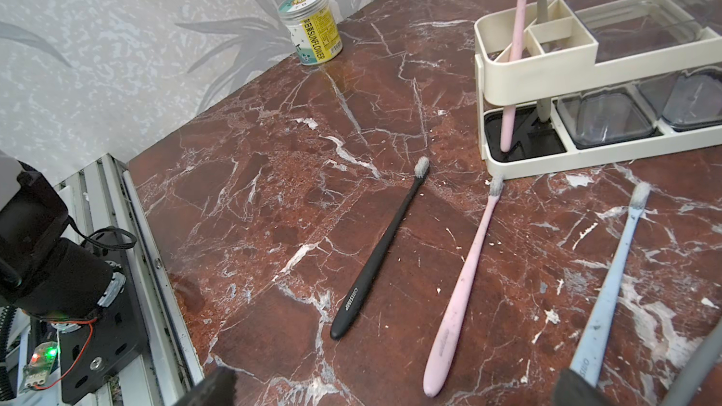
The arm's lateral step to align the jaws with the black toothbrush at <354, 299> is 3.1 cm to the left.
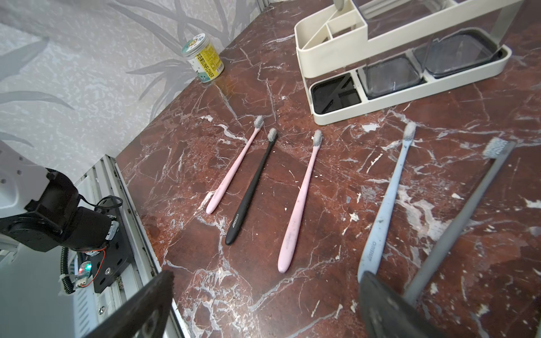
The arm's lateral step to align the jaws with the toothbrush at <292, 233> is 3.2 cm to the right.
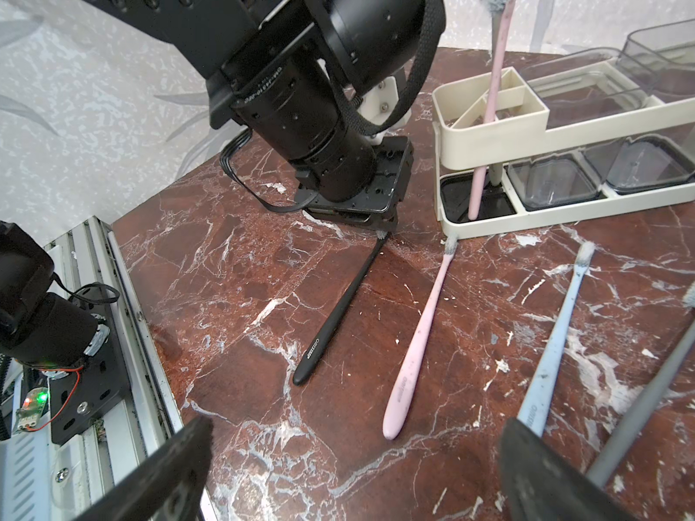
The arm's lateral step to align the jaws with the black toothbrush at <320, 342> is 3.1 cm to the left.
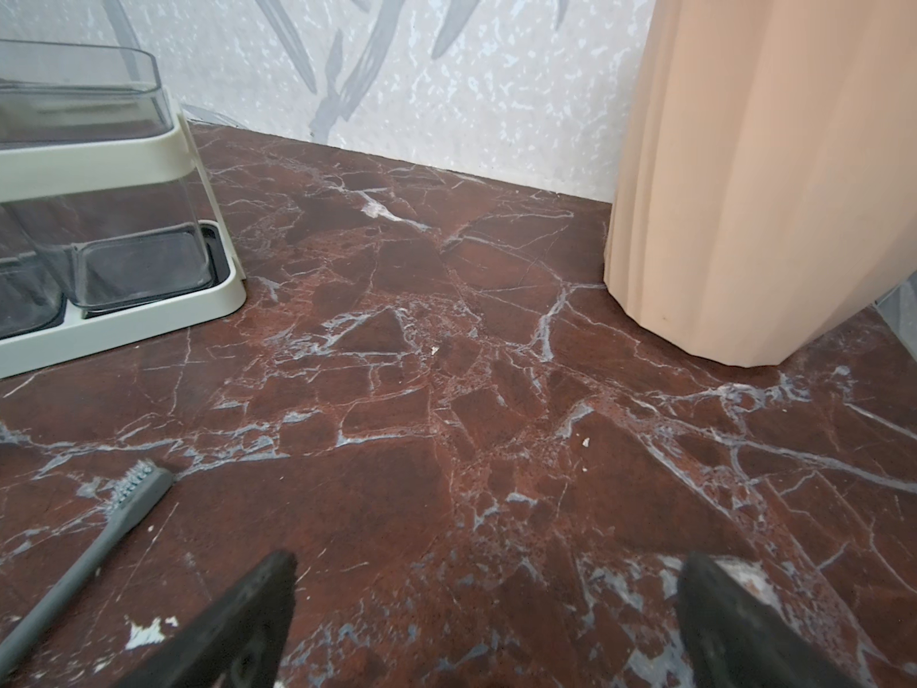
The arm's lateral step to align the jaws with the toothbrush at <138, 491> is 14.4 cm to the left.
